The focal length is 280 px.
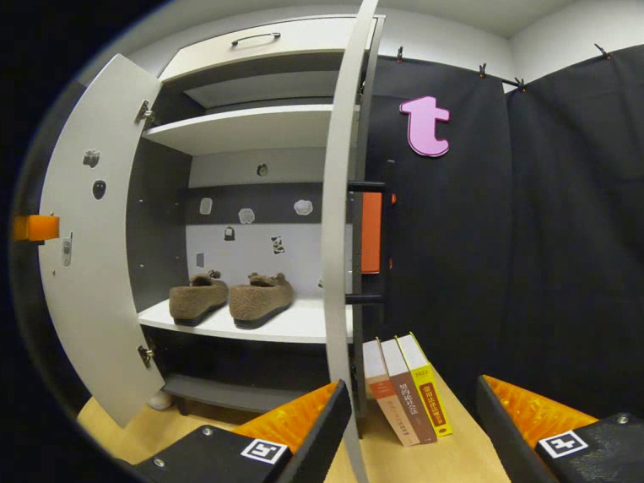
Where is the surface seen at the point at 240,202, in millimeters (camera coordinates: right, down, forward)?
(-239, -126, 746)

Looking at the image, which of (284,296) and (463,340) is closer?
(284,296)

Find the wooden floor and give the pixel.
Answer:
(457,469)

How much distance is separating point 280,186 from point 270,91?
1.076 ft

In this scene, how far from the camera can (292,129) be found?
0.588 meters

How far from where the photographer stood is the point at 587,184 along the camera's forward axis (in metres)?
0.519

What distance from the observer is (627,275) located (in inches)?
14.29

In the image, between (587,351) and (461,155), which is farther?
(461,155)

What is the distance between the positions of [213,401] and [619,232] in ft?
3.769

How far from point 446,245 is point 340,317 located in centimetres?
82.5

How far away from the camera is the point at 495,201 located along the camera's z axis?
2.787 ft

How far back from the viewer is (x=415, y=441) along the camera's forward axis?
463 millimetres

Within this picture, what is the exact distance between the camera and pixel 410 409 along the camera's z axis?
456 millimetres

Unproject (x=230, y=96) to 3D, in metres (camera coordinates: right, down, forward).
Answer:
(-0.322, -0.484, 0.675)

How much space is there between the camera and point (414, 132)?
894mm

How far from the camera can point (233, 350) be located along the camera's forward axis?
0.688 meters

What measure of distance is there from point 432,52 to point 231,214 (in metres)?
1.277
